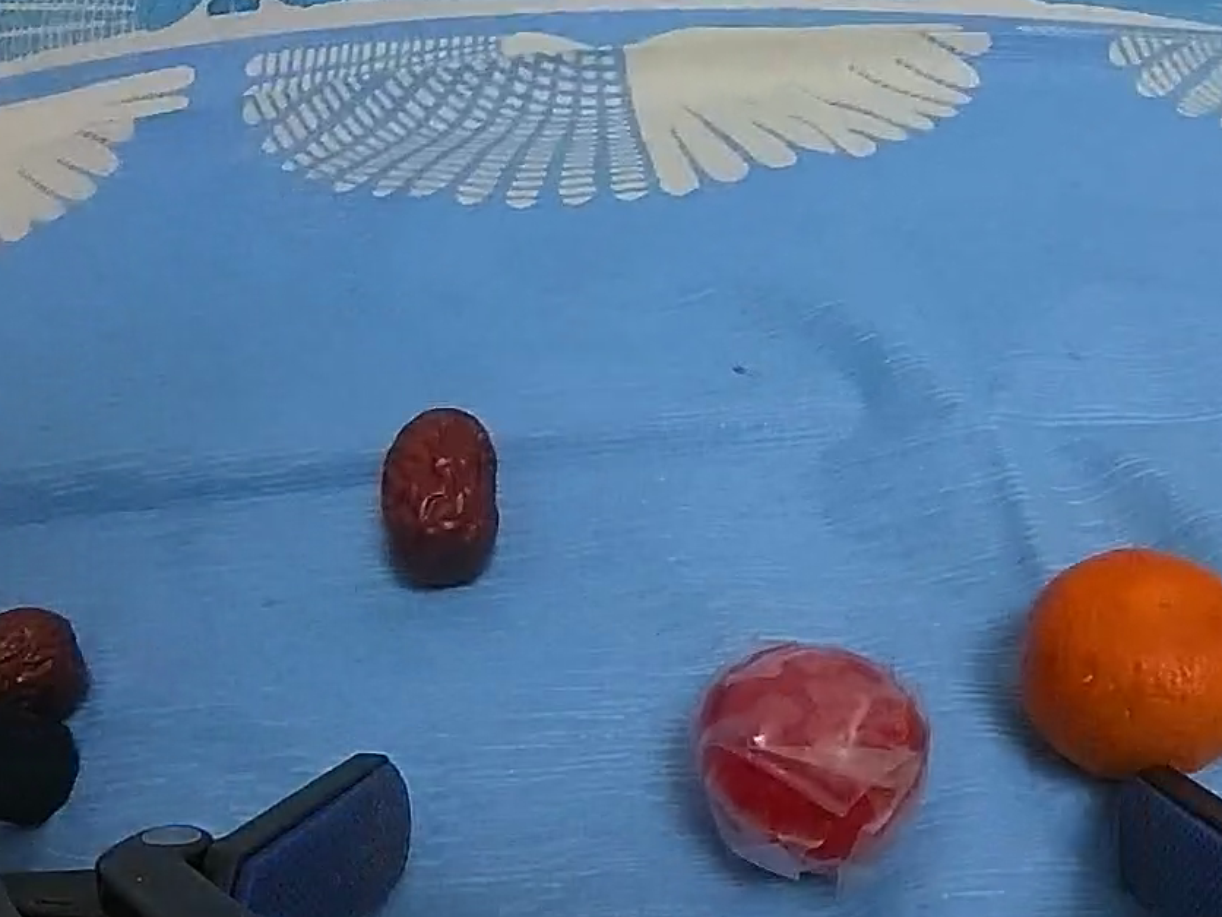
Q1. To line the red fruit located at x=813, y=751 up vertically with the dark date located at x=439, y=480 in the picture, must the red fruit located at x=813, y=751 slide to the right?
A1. no

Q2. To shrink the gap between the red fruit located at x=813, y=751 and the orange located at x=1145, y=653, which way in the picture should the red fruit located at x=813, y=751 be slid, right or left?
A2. right

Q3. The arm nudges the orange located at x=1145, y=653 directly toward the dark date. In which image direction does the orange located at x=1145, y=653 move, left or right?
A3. left

